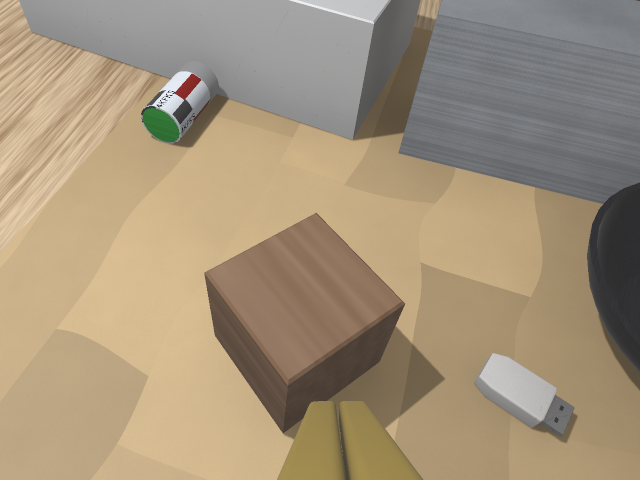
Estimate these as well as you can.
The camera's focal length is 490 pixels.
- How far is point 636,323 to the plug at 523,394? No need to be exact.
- 8 centimeters
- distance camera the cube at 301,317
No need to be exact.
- 17 centimeters
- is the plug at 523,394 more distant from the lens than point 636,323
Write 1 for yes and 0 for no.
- 0
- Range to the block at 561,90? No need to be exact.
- 25 centimeters
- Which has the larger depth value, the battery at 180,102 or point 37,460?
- the battery at 180,102
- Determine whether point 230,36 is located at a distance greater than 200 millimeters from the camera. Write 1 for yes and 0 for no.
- 1
